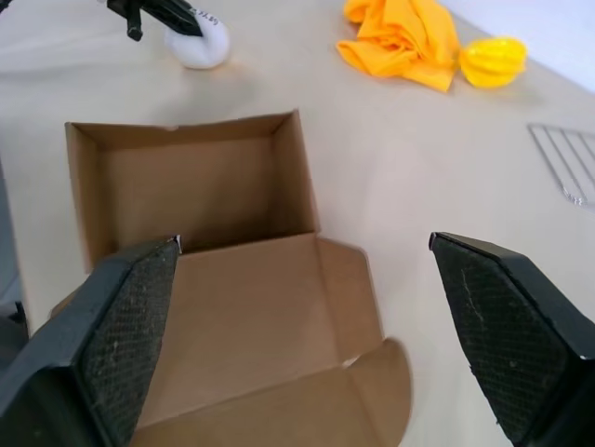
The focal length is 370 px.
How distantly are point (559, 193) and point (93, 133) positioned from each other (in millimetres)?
451

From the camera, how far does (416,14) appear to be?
0.521 m

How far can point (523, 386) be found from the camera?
0.065m

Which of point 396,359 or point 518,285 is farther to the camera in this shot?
point 396,359

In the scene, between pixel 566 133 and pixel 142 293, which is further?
pixel 566 133

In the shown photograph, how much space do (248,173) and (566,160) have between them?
15.68 inches

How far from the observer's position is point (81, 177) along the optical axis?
0.218 metres

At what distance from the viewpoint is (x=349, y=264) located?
0.757ft

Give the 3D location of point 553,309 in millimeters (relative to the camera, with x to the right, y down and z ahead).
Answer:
(44, 15, 62)

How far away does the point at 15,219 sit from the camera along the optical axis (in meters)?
0.281

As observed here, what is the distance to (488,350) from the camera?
75mm

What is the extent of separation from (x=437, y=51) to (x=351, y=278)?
44.0cm

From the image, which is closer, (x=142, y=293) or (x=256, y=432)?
(x=142, y=293)

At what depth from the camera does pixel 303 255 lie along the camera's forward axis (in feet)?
0.794

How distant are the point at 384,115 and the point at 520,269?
0.401 metres

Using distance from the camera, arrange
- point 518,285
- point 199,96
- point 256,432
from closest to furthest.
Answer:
point 518,285
point 256,432
point 199,96

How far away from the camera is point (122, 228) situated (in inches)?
10.35

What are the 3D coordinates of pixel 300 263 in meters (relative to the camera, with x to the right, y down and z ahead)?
(0.005, 0.028, 0.241)

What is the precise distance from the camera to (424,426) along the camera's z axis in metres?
0.223

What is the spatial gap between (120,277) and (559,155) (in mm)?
530

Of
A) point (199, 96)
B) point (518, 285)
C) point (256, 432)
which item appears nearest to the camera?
point (518, 285)

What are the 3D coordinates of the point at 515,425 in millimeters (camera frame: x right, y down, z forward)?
(41, 38, 67)
